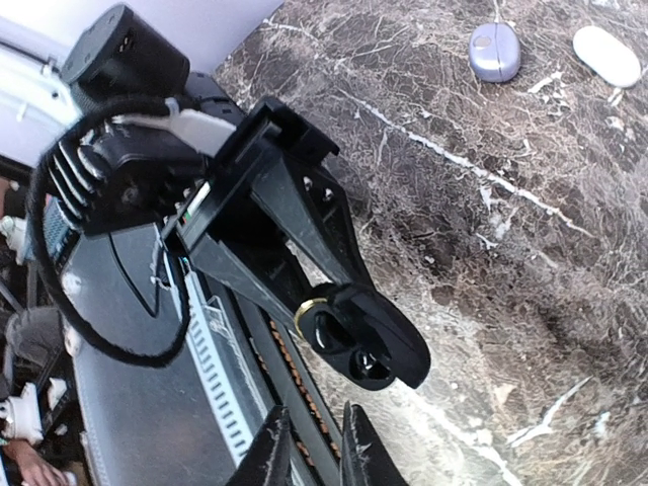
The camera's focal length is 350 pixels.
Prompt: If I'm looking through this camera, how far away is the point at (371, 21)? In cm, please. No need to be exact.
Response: 35 centimetres.

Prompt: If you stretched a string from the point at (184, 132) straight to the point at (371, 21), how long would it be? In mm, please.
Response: 327 millimetres.

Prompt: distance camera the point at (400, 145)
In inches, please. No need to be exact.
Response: 11 inches.

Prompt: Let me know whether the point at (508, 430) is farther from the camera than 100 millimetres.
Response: Yes.

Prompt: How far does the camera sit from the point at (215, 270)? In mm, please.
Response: 159 millimetres.

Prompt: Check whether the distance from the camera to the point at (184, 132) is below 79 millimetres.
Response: No.

